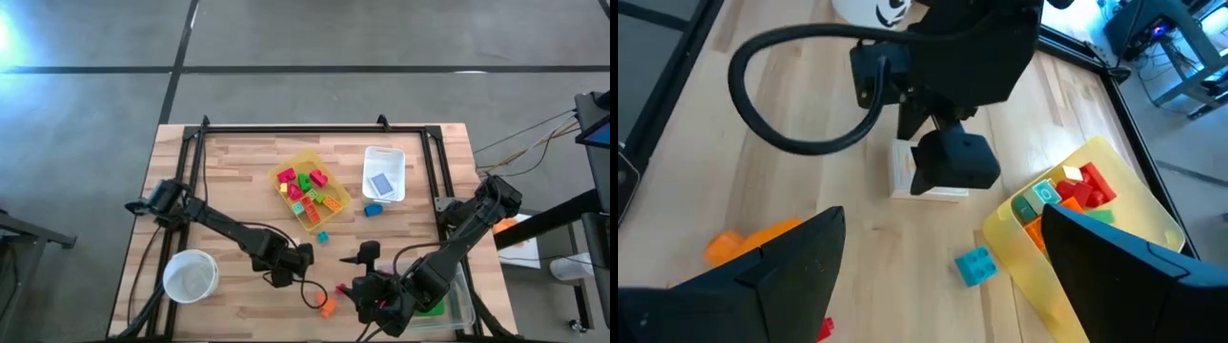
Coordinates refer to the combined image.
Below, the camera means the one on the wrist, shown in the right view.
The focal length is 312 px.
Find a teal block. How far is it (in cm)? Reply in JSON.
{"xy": [976, 266], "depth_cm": 32.4}
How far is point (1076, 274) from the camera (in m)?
0.087
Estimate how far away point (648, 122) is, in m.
0.274
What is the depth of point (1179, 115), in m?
3.083
